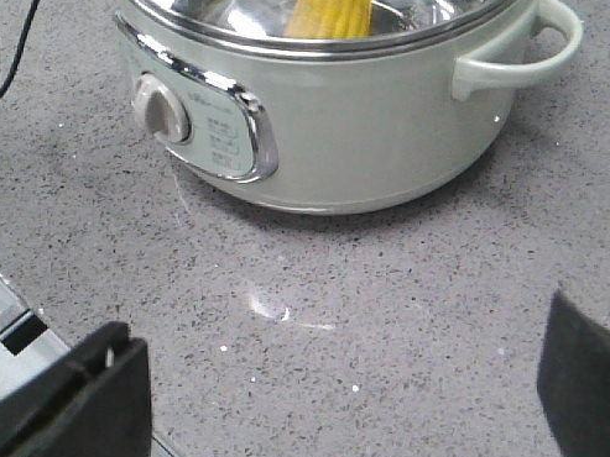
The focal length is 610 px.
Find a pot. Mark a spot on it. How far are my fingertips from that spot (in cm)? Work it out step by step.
Where the fingertips would meet: pixel (344, 361), depth ~ 11.7 cm
Pot: pixel (301, 113), depth ~ 29.2 cm
Forward = object depth - fingertip depth = 29.2 - 11.7 = 17.5 cm
Right of the fingertips ~ -1.6 cm
Down from the fingertips ~ -7.1 cm
Straight-line distance = sqrt(forward**2 + right**2 + down**2) = sqrt(17.5**2 + (-1.6)**2 + (-7.1)**2) = 19.0 cm
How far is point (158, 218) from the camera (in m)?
0.384
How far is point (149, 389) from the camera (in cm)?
11.8
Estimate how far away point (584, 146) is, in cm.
41.5
